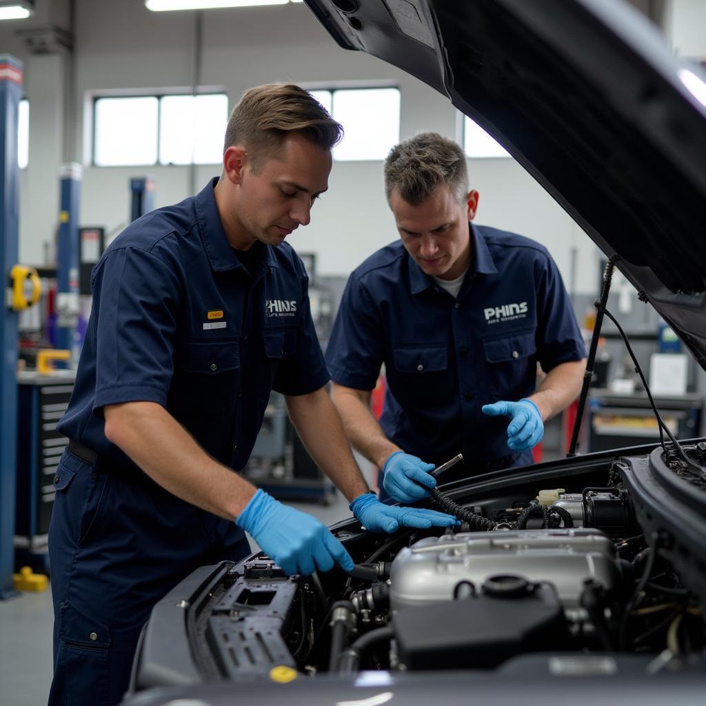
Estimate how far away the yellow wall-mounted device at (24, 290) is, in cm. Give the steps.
Edges: (20, 264), (21, 311)
Real size ≈ 21.7 cm
Apparent size = √((21 − 20)² + (311 − 264)²) = 47 px
Focal length ≈ 750 px
Distance from the camera = focal length × real size ÷ apparent size = 750 × 21.7 ÷ 47 = 346.3 cm
